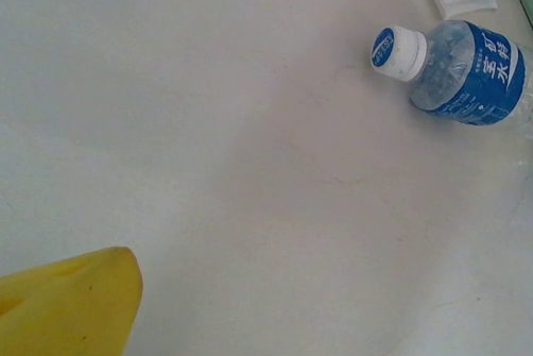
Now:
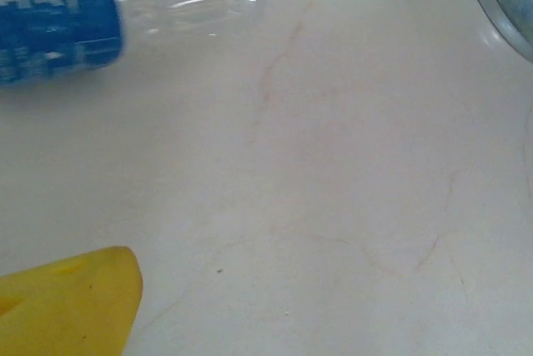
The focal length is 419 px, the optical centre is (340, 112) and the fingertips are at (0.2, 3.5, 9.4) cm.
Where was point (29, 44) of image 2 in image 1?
[479, 96]
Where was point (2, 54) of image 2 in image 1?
[466, 97]
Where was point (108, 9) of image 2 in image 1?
[518, 94]
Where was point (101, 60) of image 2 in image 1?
[487, 121]
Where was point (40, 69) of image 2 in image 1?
[467, 112]
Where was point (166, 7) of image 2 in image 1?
out of view
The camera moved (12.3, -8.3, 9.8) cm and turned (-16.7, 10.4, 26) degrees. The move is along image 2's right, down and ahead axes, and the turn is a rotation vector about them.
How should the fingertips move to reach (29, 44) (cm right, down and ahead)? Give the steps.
In image 1: (479, 96)
Lens distortion: small
Corrected for the turn = (479, 96) rotated by (16.7, -10.4, -26) degrees = (358, -70)
Shift in x = 358 - 29 = 329 px
Pixels from centre = 358 - 340 = 18 px
Depth = (focal length * move right - pixels from centre * move ahead) / shift = (419 * 12.3 - 18 * 9.8) / 329 = (5153.7 - 176.4) / 329 = 4977.3 / 329 = 15.1 cm
Right of the camera ≈ -11.4 cm
Down from the camera ≈ -2.5 cm
Offset = (right, down, depth) - fingertips = (-11.4, -2.5, 15.1) - (0.2, 3.5, 9.4) = (-11.6, -6.0, 5.7) cm
Between the fingers? no
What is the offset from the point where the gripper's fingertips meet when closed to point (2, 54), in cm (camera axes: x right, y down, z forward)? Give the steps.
In image 1: (466, 97)
Lens distortion: small
Corrected for the turn = (466, 97) rotated by (16.7, -10.4, -26) degrees = (347, -63)
Shift in x = 347 - 2 = 345 px
Pixels from centre = 347 - 340 = 7 px
Depth = (focal length * move right - pixels from centre * move ahead) / shift = (419 * 12.3 - 7 * 9.8) / 345 = (5153.7 - 68.6) / 345 = 5085.1 / 345 = 14.7 cm
Right of the camera = (x - centre x) * depth / focal length = (2 - 340) * 14.7 / 419 = -11.9 cm
Down from the camera = (y - centre y) * depth / focal length = (54 - 112) * 14.7 / 419 = -2.0 cm
Offset = (right, down, depth) - fingertips = (-11.9, -2.0, 14.7) - (0.2, 3.5, 9.4) = (-12.1, -5.5, 5.3) cm
Between the fingers? no
